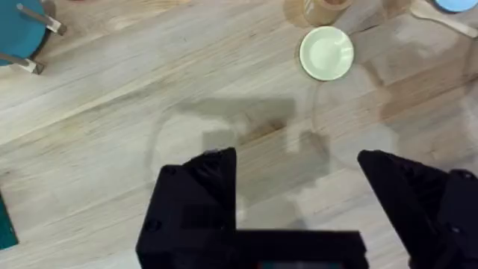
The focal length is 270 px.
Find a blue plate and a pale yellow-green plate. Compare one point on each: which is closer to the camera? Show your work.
Blue plate: at (22, 31), depth ≈ 36.6 cm
Pale yellow-green plate: at (326, 55), depth ≈ 40.4 cm
Comparison: 36.6 < 40.4
Answer: blue plate
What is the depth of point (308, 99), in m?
0.412
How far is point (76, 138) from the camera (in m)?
0.407
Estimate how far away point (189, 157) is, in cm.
41.1
